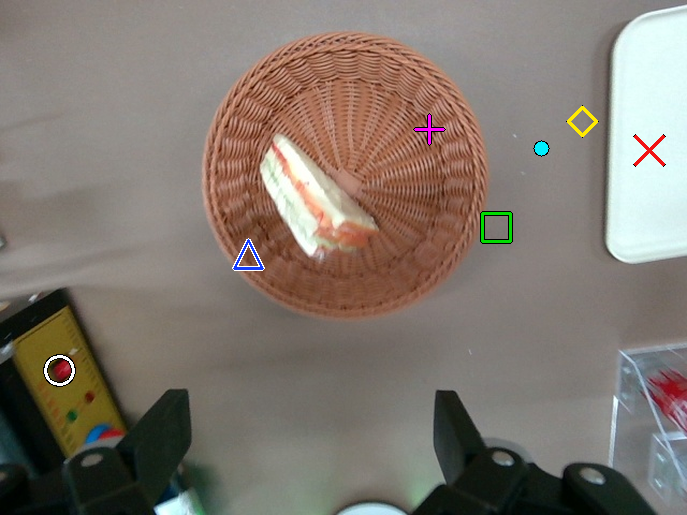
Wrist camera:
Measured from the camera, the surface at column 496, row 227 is forty-nine centimetres away.
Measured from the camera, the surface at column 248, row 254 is forty-seven centimetres away.
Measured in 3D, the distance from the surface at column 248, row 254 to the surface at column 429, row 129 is twenty-four centimetres.
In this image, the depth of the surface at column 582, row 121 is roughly forty-five centimetres.
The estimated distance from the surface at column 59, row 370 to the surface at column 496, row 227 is fifty-four centimetres.
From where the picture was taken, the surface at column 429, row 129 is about forty-four centimetres away.
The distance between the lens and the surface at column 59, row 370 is forty-nine centimetres.
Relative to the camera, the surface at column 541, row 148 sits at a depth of forty-six centimetres.
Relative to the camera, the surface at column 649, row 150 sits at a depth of forty-six centimetres.
